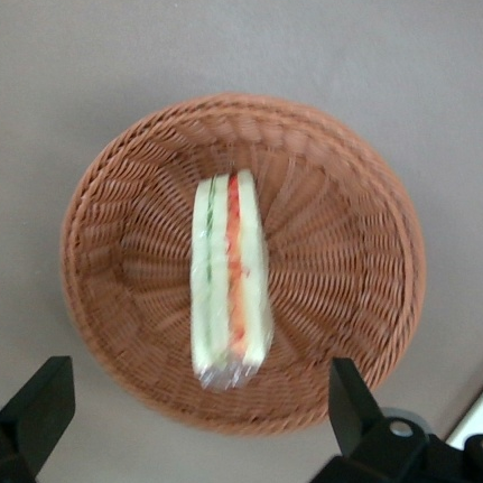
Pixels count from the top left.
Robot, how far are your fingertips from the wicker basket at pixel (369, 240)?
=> About 24.2 cm.
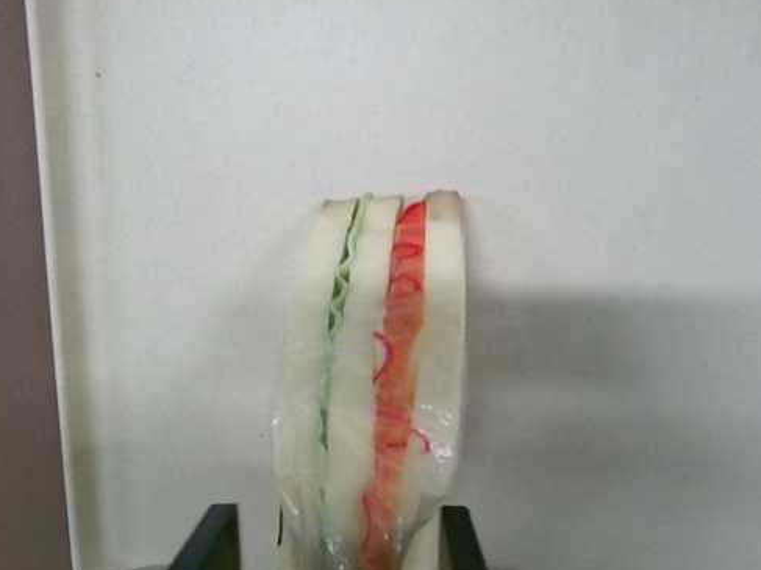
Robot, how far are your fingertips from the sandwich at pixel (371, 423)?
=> About 3.3 cm.
